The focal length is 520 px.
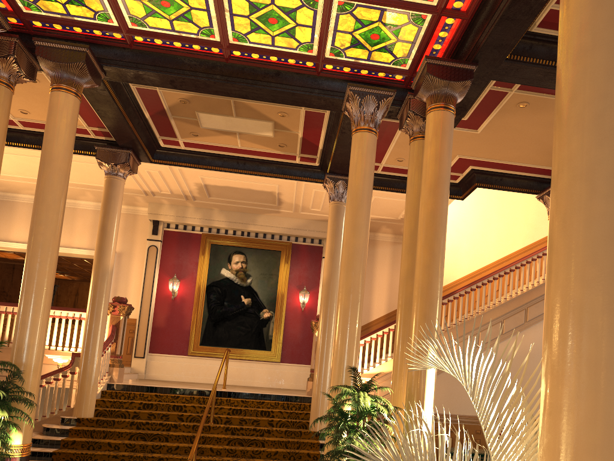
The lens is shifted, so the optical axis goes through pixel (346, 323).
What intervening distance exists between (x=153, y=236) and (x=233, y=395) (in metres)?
6.20

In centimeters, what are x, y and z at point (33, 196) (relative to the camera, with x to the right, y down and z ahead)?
(-874, -350, 1440)

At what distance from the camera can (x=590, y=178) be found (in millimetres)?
1342

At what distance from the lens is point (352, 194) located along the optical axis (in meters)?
7.05

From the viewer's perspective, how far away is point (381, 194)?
12336 mm

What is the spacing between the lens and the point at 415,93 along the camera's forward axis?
265 inches

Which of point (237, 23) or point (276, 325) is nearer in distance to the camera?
point (237, 23)

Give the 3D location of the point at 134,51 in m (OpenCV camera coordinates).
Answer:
(-2.92, -3.64, 6.98)

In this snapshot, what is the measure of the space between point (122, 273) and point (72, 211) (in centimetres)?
223

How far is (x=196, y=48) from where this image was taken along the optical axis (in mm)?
6939

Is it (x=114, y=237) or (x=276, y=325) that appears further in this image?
(x=276, y=325)

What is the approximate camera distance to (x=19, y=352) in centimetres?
627

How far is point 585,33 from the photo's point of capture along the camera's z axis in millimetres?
1409

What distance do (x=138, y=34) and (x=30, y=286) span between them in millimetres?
3445

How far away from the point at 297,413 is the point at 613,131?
9413 millimetres

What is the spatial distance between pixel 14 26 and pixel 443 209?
6014 millimetres

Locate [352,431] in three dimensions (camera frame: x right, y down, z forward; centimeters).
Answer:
(7, 127, 615)

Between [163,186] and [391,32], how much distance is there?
8319 mm

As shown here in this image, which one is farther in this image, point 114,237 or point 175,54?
point 114,237

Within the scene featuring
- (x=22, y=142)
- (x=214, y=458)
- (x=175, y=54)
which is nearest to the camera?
(x=175, y=54)

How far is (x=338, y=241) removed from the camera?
33.4 feet

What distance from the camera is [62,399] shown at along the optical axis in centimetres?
938

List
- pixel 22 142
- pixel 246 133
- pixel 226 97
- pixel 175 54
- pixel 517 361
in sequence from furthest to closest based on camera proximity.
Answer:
pixel 517 361 → pixel 22 142 → pixel 246 133 → pixel 226 97 → pixel 175 54
